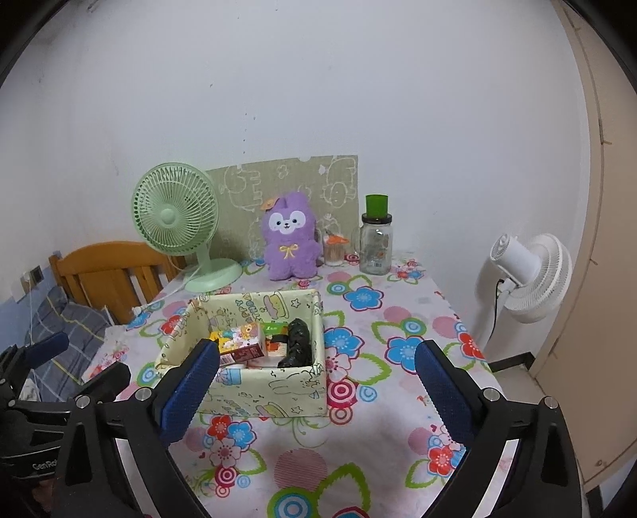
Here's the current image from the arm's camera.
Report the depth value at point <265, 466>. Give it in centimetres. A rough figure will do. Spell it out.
twenty-one centimetres
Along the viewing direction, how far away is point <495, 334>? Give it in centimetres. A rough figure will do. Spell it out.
eighty-eight centimetres
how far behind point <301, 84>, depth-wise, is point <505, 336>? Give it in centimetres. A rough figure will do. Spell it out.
thirty-nine centimetres
